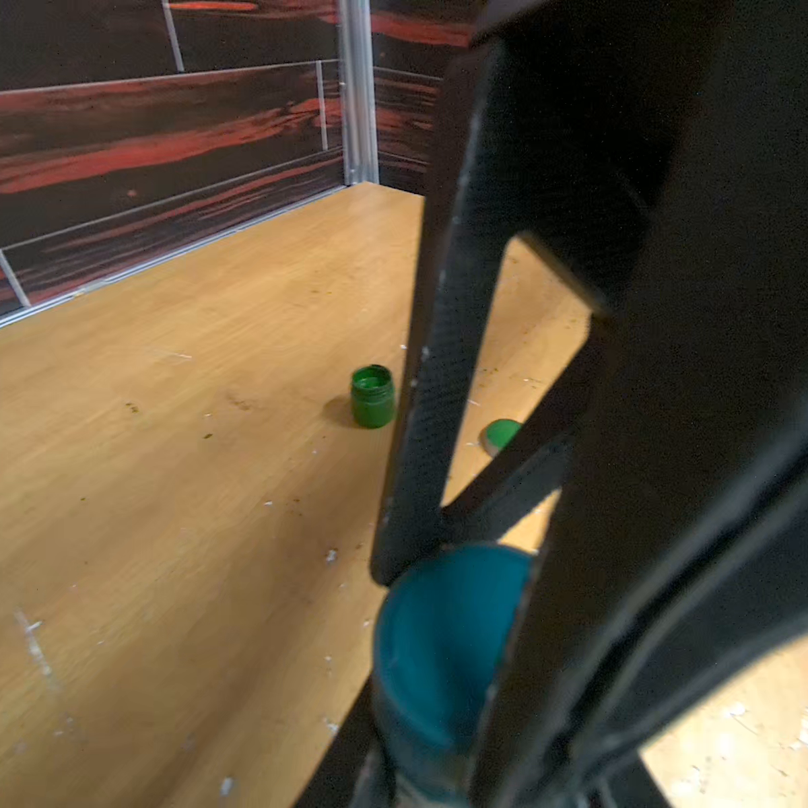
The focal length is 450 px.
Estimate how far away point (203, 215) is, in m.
0.57
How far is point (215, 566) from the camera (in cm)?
25.3
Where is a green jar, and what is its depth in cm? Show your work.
Position in the image: (372, 380)
Edges: (370, 366), (375, 427)
Size in pixels = √((375 − 370)² + (427 − 366)²) = 61 px
Real size ≈ 4.3 cm
Depth = focal length × real size / size in pixels = 450 × 4.3 / 61 = 31.7 cm
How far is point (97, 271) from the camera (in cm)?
48.3
